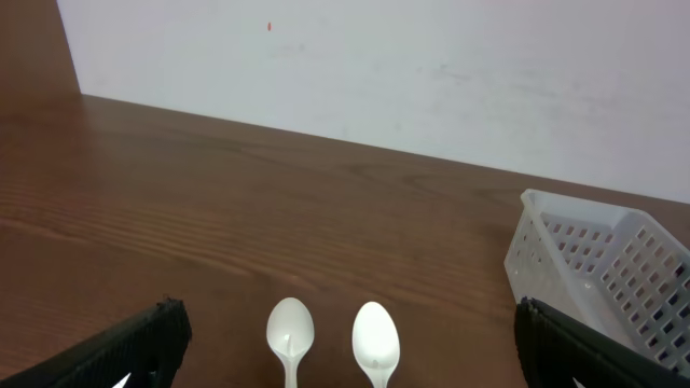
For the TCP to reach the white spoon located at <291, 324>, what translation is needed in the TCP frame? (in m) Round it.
Left by 0.04m; down by 0.14m; forward by 0.13m
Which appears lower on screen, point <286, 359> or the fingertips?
Point <286, 359>
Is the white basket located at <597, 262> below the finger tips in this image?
No
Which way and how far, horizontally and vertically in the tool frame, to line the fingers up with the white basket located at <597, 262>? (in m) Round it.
Right by 0.27m; down by 0.16m
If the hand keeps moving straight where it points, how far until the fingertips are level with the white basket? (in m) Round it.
About 0.24m
